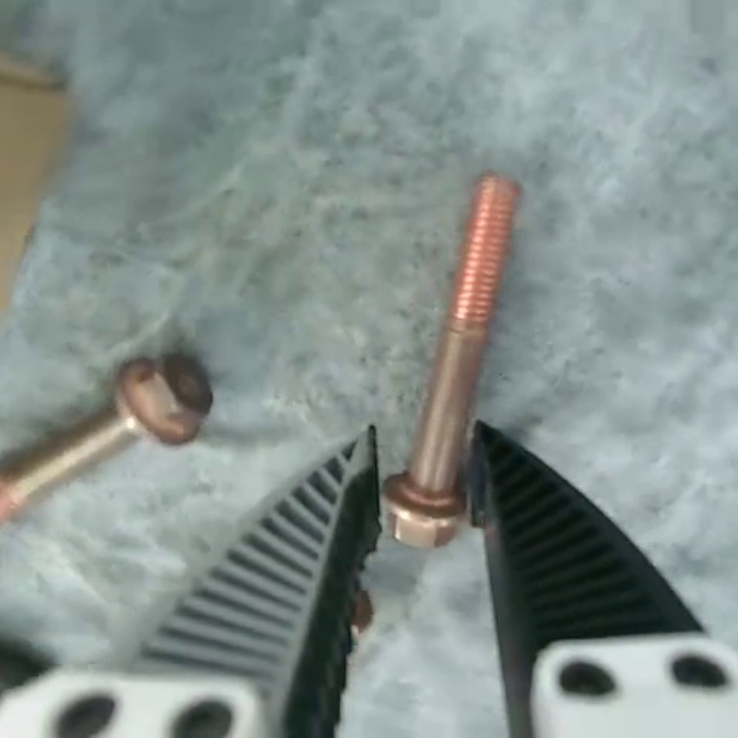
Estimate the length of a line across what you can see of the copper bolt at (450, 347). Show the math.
Actual span ≈ 7.1 cm
Endpoints: (416, 546), (479, 179)
Span in the image = √((479 - 416)² + (546 - 179)²) = 372 px
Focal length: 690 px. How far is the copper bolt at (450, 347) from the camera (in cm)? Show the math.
Depth = focal length · actual span / span in the image = 690 · 7.1 / 372 = 13.2 cm
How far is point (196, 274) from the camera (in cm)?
13.9
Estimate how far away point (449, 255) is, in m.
0.13
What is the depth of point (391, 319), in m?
0.14
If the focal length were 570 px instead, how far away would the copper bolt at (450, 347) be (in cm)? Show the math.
Depth = focal length · actual span / span in the image = 570 · 7.1 / 372 = 10.9 cm
